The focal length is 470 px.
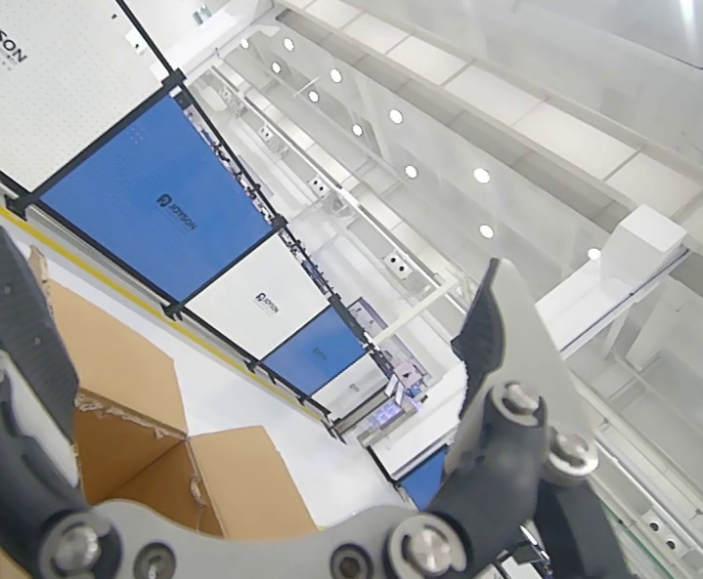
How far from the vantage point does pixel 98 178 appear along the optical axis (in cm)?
244.4

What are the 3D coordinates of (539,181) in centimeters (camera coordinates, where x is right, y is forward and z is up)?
(337.8, 912.8, 199.5)

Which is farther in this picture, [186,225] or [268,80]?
[268,80]

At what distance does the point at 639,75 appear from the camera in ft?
27.321

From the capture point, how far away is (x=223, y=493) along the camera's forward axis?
57.5 centimetres

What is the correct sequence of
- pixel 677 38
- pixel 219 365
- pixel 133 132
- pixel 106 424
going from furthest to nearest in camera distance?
pixel 677 38
pixel 219 365
pixel 133 132
pixel 106 424

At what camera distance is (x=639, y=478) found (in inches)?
394.78

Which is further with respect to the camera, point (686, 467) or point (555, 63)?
point (686, 467)

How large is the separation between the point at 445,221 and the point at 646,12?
4846 millimetres

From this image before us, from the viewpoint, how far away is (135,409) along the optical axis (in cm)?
51.5

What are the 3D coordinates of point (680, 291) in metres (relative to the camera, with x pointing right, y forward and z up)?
(5.473, 8.860, -0.012)

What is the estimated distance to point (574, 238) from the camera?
9.413 meters

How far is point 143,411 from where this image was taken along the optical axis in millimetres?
529

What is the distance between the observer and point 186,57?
8711 millimetres

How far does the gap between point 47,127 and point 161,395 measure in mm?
2200

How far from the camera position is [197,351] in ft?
12.162

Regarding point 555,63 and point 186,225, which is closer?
point 186,225

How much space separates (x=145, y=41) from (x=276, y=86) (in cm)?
873.1

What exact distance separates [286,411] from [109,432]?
490.6 cm

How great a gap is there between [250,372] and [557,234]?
709.0cm

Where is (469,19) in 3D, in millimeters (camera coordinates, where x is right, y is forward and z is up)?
(2291, 8976, 5177)

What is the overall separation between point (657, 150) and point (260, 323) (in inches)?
301.93

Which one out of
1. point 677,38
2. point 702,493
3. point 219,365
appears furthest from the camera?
point 702,493
